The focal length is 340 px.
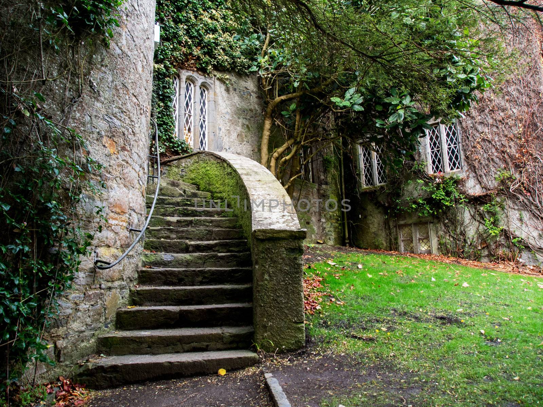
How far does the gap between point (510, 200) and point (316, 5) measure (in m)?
7.39

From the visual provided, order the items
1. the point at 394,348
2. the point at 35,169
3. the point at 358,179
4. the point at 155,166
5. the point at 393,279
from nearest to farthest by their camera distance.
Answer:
the point at 35,169 → the point at 394,348 → the point at 393,279 → the point at 155,166 → the point at 358,179

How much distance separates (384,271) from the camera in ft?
20.3

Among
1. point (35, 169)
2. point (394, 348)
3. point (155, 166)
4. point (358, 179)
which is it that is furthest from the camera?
point (358, 179)

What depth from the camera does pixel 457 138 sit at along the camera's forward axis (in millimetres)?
8773

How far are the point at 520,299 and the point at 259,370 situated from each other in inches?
159

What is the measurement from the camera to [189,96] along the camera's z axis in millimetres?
8336

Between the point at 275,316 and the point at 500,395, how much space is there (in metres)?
1.81

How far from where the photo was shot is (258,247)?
129 inches

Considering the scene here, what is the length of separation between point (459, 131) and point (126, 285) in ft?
28.2

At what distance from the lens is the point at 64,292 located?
116 inches

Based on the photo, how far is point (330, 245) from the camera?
956 cm

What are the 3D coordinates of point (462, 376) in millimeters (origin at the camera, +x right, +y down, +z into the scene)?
(1523, 1385, 2705)

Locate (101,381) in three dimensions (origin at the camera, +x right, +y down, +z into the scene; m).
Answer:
(-1.45, 1.52, 2.89)

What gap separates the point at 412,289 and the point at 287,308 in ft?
9.23

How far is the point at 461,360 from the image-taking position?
299 cm

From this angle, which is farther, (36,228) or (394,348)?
(394,348)

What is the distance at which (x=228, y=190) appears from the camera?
5488 millimetres

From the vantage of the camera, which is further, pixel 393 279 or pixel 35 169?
pixel 393 279

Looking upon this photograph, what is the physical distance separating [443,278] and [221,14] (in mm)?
7991

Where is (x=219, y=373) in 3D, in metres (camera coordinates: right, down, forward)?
(-0.46, 1.50, 2.98)

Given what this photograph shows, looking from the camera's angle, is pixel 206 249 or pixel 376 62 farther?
pixel 206 249

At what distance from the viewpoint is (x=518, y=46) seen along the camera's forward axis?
321 inches
